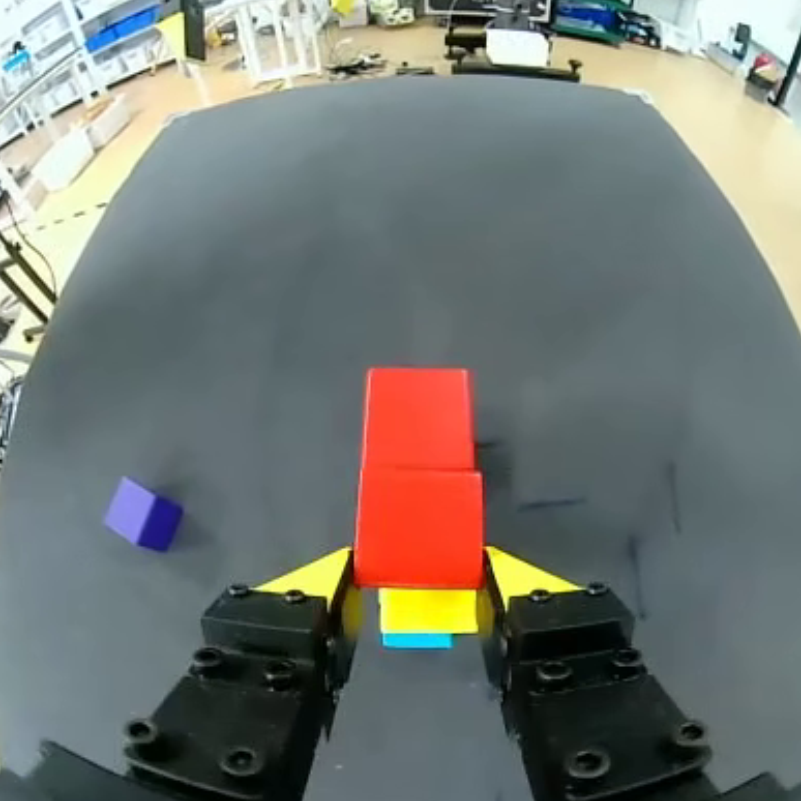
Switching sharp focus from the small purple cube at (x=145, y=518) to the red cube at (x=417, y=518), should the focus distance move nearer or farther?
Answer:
nearer
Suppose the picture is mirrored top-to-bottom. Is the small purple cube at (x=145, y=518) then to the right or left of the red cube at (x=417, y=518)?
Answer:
left
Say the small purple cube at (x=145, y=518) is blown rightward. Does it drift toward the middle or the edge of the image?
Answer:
the middle
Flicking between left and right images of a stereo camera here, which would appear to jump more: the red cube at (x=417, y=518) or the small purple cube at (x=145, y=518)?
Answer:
the red cube
